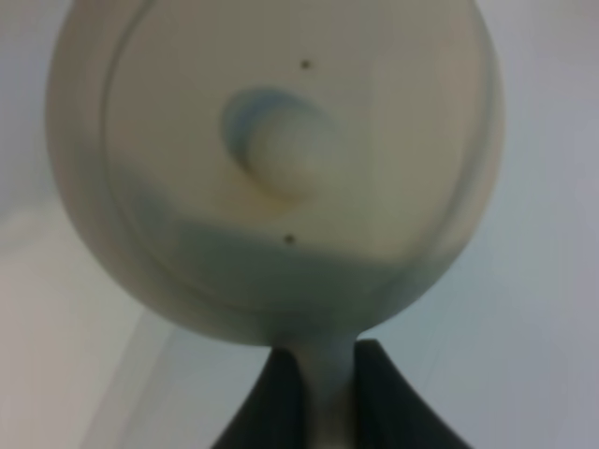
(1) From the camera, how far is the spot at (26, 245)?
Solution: 227 millimeters
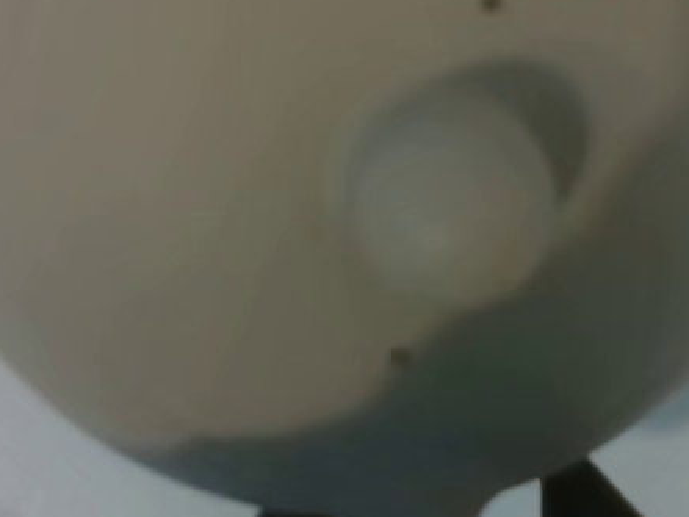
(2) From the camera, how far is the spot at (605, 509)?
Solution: 98 millimeters
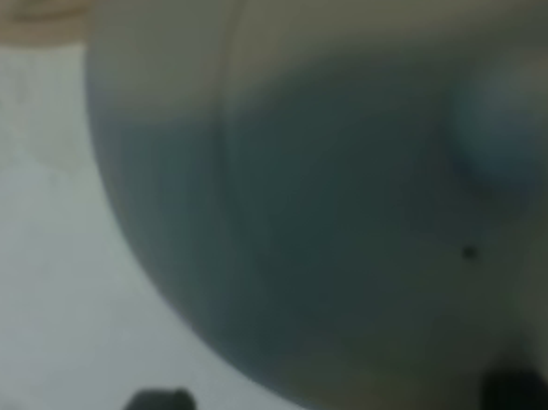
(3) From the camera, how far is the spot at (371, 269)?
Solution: 117 millimeters
